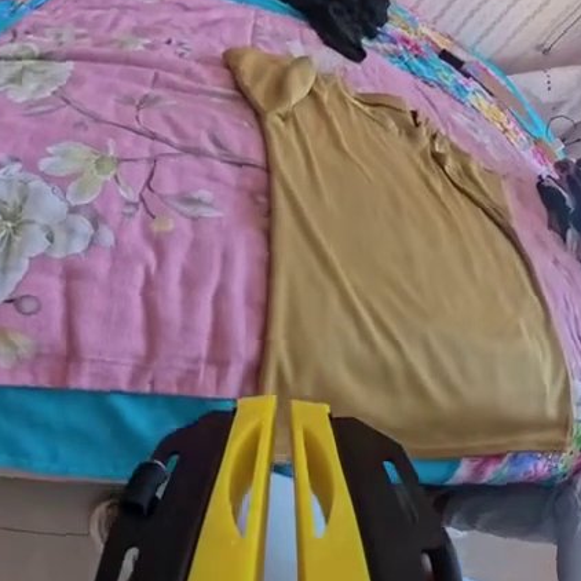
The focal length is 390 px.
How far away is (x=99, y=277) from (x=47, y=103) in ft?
0.692

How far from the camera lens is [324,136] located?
0.474 meters

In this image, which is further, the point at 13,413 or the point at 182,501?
the point at 13,413

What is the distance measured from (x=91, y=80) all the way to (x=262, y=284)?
0.305m

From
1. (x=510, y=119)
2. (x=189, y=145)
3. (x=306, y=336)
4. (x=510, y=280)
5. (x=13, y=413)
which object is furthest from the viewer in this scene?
(x=510, y=119)

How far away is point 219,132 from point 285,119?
0.100 meters

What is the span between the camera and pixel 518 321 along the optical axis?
460mm

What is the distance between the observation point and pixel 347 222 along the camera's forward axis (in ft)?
1.294

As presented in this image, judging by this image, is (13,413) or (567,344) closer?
(13,413)

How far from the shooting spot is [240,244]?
0.320 meters

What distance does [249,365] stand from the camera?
274 millimetres

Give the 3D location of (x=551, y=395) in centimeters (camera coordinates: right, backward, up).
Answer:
(34.7, -43.0, -11.9)

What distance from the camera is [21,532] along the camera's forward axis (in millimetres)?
496

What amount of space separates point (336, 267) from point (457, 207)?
0.307m

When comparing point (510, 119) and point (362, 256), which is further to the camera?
point (510, 119)

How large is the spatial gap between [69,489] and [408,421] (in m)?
0.632

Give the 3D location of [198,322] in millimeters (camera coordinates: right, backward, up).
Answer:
(-65, -270, -21)

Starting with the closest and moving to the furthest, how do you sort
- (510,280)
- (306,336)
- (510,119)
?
(306,336)
(510,280)
(510,119)

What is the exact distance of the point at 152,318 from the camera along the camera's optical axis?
257 millimetres

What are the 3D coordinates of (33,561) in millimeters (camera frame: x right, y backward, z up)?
(-468, -476, -442)

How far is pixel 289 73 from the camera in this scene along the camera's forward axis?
1.556 feet

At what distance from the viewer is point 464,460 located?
1.226 ft

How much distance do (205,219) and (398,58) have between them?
87.5cm
